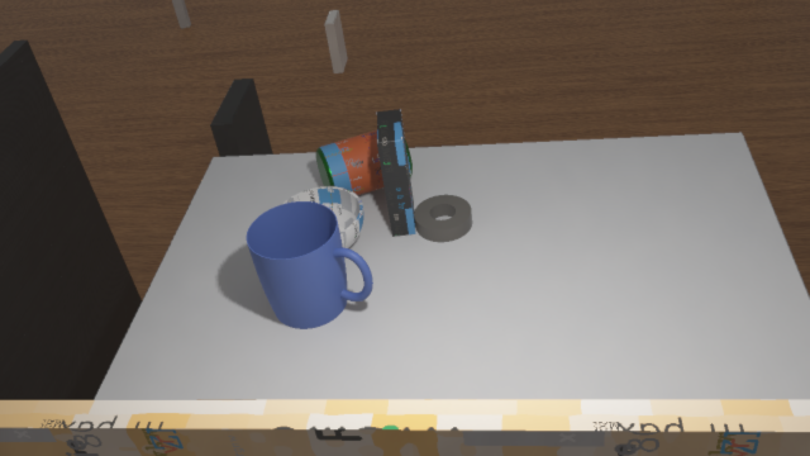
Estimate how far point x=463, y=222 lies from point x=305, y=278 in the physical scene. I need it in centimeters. around 22.6cm
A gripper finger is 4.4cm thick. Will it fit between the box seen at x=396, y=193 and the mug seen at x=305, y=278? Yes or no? yes
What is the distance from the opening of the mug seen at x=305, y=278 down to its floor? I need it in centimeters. around 10.4cm
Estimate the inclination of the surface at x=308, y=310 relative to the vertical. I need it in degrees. around 6°
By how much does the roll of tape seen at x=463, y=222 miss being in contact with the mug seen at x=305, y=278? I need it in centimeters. around 11.6cm
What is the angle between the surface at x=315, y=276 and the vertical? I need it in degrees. around 1°
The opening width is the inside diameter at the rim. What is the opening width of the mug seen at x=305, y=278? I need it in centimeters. around 9.5cm
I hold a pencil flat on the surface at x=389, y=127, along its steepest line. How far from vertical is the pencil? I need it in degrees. around 90°
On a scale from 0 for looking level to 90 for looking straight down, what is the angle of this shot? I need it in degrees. around 38°
